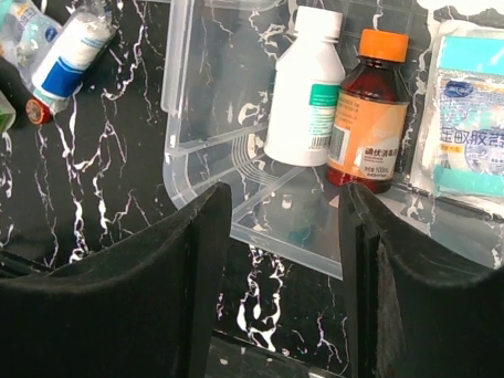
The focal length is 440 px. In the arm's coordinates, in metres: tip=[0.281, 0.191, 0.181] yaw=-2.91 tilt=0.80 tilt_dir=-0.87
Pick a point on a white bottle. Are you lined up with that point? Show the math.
White bottle: pixel (311, 73)
Where the gripper would land if lowered vertically: (376, 135)
Offset right in the picture ≈ -0.042 m
Offset up in the picture ≈ 0.036 m
Picture right, in the arm's axes = (cos(yaw), sin(yaw)) = (cos(-2.91), sin(-2.91)) = (-0.973, -0.230)
Picture up, in the arm's axes = (-sin(yaw), cos(yaw)) = (0.230, -0.973)
Move = offset right * picture right + offset up * picture up = -0.042 * (-0.973, -0.230) + 0.036 * (0.230, -0.973) = (0.049, -0.025) m
New position = tip + move = (0.281, 0.191) + (0.049, -0.025) = (0.330, 0.166) m
Distance to move = sqrt(0.049^2 + (-0.025)^2) = 0.055 m
Lined up (within 0.02 m)? 0.055 >= 0.02, so no
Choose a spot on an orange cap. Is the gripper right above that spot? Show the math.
Orange cap: pixel (381, 45)
Where the gripper would land if lowered vertically: (376, 135)
Offset right in the picture ≈ 0.000 m
Offset up in the picture ≈ 0.052 m
Picture right, in the arm's axes = (cos(yaw), sin(yaw)) = (cos(-2.91), sin(-2.91)) = (-0.973, -0.230)
Picture up, in the arm's axes = (-sin(yaw), cos(yaw)) = (0.230, -0.973)
Move = offset right * picture right + offset up * picture up = 0.000 * (-0.973, -0.230) + 0.052 * (0.230, -0.973) = (0.012, -0.051) m
New position = tip + move = (0.281, 0.191) + (0.012, -0.051) = (0.293, 0.140) m
Distance to move = sqrt(0.012^2 + (-0.051)^2) = 0.052 m
Lined up (within 0.02 m)? 0.052 >= 0.02, so no
